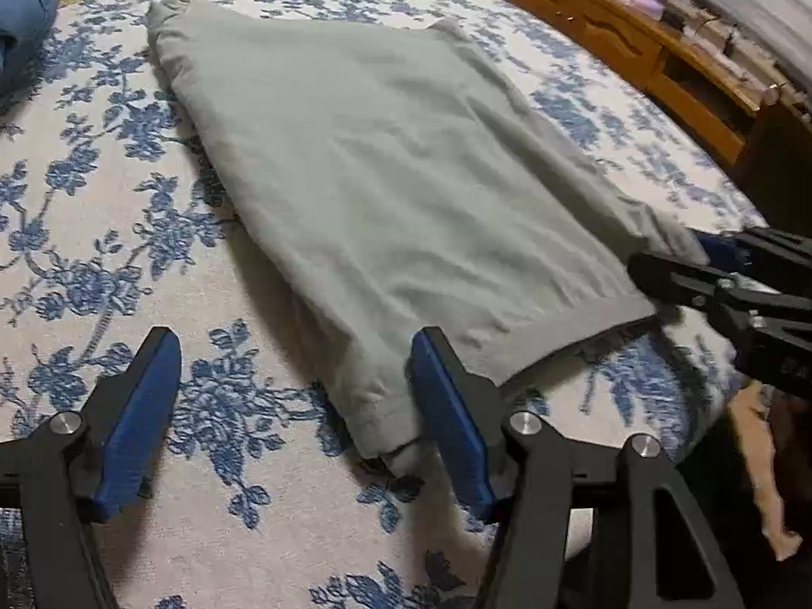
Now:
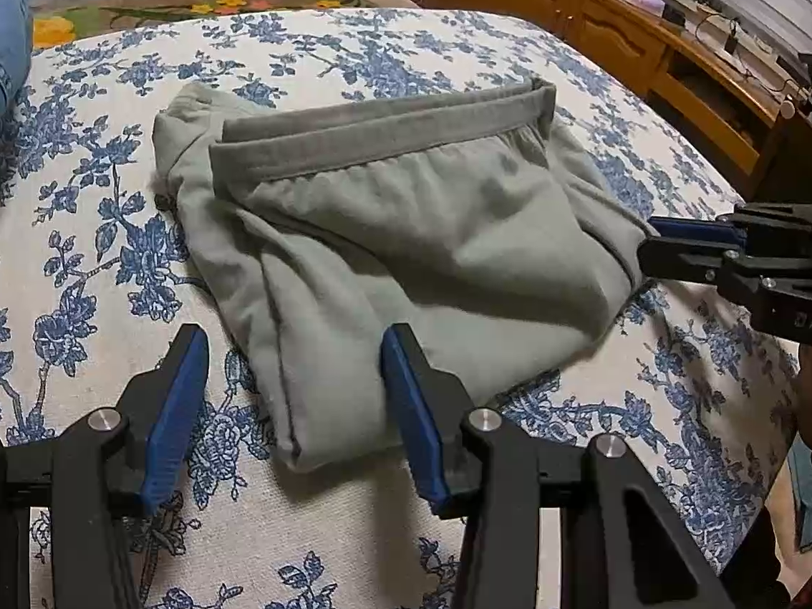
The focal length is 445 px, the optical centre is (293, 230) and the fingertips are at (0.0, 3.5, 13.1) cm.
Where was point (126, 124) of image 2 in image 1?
[136, 50]
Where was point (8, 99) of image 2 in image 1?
[44, 21]
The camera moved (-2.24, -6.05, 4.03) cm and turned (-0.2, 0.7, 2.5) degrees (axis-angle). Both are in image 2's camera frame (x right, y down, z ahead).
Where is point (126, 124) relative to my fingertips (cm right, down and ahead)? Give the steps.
In image 1: (136, 50)
Lens distortion: too large to triangulate
Estimated depth ≈ 23.2 cm
Right of the camera ≈ -9.4 cm
Down from the camera ≈ -6.0 cm
From the fingertips = (right, down, depth) − fingertips = (-9.4, -6.0, 23.2) − (0.0, 3.5, 13.1) = (-9.4, -9.5, 10.1) cm
Would closing now pinch that exact spot? no
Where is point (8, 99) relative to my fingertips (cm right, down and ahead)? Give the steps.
In image 1: (44, 21)
Lens distortion: too large to triangulate
Estimated depth ≈ 17.2 cm
Right of the camera ≈ -13.4 cm
Down from the camera ≈ -6.2 cm
From the fingertips = (right, down, depth) − fingertips = (-13.4, -6.2, 17.2) − (0.0, 3.5, 13.1) = (-13.4, -9.7, 4.1) cm
Would closing now pinch that exact spot? no
